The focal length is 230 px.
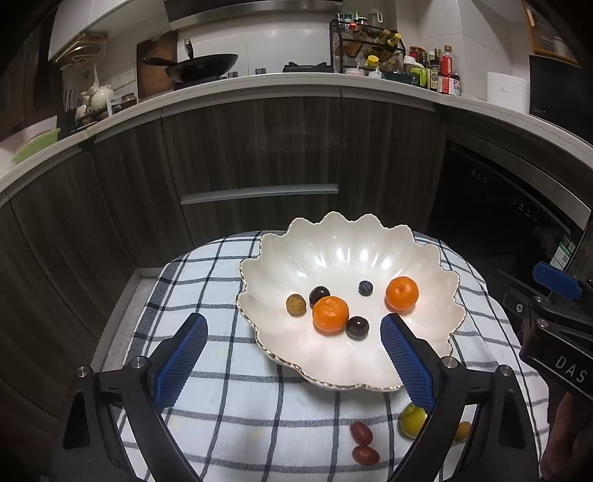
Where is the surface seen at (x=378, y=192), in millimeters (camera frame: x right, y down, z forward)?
(314, -221, 781)

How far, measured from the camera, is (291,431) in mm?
177

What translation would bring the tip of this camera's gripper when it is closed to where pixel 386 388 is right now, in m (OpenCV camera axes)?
(0.077, 0.077, 0.021)

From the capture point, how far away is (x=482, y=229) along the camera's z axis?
507mm

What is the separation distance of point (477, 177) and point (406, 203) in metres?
0.34

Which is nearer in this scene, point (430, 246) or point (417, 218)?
point (430, 246)

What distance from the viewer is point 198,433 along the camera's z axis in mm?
167

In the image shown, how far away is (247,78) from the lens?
0.50 m

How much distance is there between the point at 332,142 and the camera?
0.66 meters

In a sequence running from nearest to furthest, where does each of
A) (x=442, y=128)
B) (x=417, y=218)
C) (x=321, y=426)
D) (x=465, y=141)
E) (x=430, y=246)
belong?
(x=321, y=426) < (x=430, y=246) < (x=465, y=141) < (x=442, y=128) < (x=417, y=218)

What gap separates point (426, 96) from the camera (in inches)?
20.55

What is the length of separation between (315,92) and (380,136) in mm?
261

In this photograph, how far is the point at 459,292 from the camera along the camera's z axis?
0.29 metres

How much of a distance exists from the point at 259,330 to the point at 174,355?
15.4 cm

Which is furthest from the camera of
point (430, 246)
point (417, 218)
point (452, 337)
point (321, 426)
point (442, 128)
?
point (417, 218)

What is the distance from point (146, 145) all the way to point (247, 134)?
36.6 centimetres

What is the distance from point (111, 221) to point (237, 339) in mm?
905

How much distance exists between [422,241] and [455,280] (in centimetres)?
18.0

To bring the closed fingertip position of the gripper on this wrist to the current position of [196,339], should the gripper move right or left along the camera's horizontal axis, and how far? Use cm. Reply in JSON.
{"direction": "left", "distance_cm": 4.4}

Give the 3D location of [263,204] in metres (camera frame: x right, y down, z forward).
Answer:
(-0.106, -0.171, 0.792)

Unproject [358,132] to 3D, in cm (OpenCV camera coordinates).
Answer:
(21.1, -38.8, 64.1)

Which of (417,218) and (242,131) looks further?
(417,218)

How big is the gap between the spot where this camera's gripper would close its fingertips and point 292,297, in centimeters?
15.5

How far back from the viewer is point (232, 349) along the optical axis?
0.25 metres

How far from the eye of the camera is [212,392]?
208mm

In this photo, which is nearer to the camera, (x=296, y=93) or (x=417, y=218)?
(x=296, y=93)

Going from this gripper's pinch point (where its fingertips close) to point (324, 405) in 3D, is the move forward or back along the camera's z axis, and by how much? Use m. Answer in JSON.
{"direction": "forward", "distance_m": 0.069}
